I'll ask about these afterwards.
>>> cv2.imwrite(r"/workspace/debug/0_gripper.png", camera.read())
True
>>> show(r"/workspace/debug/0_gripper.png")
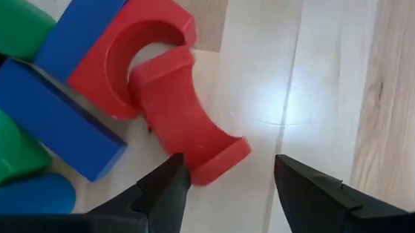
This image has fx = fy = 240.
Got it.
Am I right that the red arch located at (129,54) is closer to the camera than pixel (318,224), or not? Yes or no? no
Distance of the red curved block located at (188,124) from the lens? approx. 114 mm
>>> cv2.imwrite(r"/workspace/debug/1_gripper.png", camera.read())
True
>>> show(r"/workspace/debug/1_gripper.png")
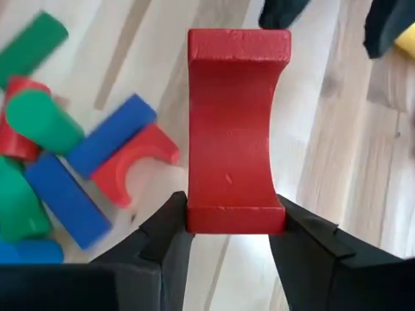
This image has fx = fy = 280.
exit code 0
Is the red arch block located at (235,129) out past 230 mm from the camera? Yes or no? no
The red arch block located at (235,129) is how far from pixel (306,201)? approx. 163 mm
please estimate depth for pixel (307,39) approx. 272 mm
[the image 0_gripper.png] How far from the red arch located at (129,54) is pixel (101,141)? approx. 49 mm
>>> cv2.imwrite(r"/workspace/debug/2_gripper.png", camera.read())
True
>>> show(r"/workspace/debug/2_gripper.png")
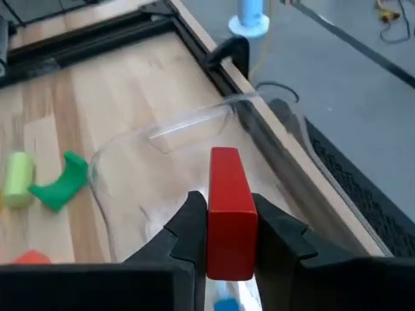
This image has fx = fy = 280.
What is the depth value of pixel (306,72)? approx. 1539 mm
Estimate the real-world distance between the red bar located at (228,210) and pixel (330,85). approx. 1570 mm
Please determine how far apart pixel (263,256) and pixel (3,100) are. approx. 484 mm
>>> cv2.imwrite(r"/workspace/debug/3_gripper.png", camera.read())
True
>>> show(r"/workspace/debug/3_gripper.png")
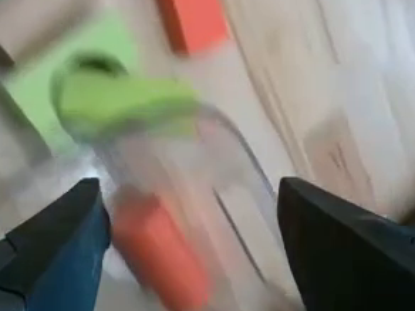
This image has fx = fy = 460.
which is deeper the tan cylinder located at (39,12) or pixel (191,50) pixel (191,50)
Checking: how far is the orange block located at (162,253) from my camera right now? approx. 236 mm
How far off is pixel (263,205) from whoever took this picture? approx. 309 mm
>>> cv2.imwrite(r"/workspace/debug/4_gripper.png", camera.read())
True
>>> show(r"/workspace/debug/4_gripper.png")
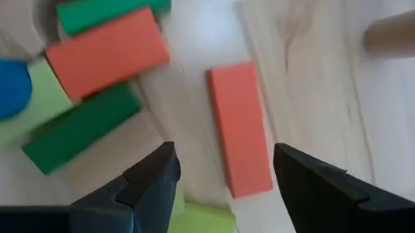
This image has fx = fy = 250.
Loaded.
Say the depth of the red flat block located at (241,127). approx. 167 mm
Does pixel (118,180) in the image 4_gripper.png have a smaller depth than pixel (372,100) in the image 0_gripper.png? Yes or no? yes
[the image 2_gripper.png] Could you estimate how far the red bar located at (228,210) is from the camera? approx. 87 mm
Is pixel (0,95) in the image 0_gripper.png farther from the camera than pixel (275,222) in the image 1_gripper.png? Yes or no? yes
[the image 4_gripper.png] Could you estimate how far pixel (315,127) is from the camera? approx. 190 mm
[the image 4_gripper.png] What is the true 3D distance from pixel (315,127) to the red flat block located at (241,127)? approx. 63 mm
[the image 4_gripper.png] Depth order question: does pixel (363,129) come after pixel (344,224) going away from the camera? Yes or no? yes
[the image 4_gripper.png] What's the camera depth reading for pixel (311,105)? approx. 187 mm
